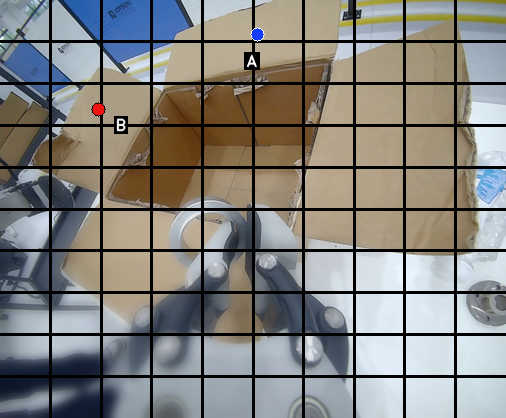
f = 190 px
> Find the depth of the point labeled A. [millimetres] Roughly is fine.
Approx. 276 mm
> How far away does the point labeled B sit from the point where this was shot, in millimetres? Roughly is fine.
Approx. 318 mm
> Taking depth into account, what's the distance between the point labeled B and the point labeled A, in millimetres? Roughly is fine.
Approx. 294 mm
